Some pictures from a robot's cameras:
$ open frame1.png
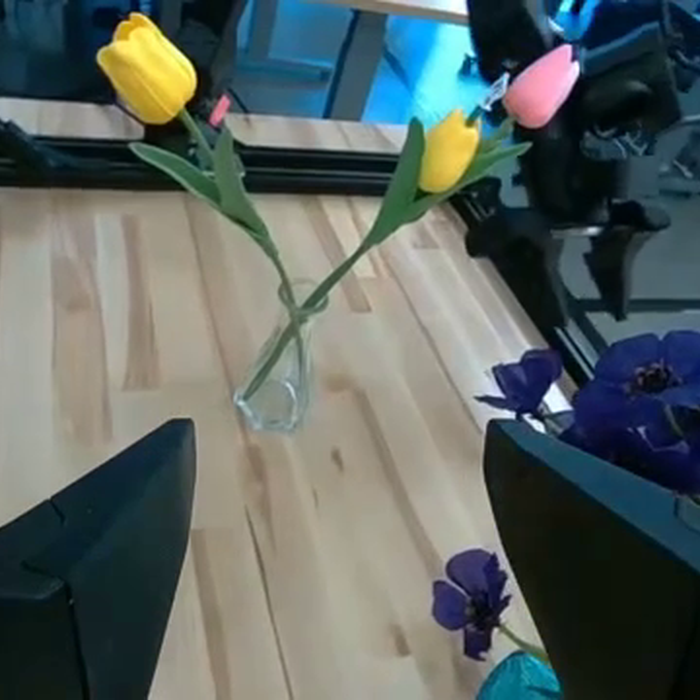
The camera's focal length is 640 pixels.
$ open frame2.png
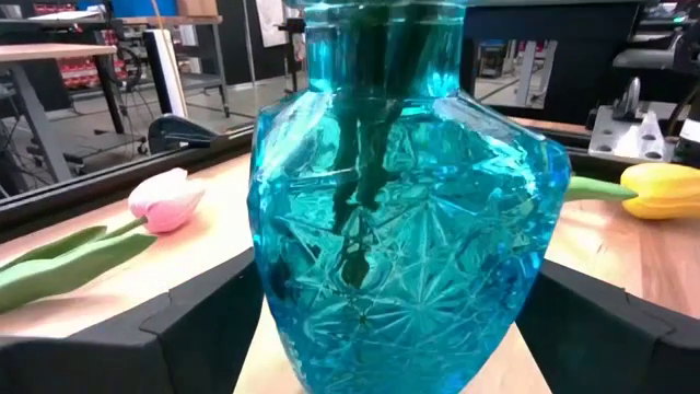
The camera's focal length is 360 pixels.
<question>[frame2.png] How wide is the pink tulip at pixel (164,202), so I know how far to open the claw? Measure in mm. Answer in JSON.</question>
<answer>{"value_mm": 37}</answer>
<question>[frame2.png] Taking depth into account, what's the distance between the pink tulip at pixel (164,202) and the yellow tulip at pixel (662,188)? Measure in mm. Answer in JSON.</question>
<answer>{"value_mm": 298}</answer>
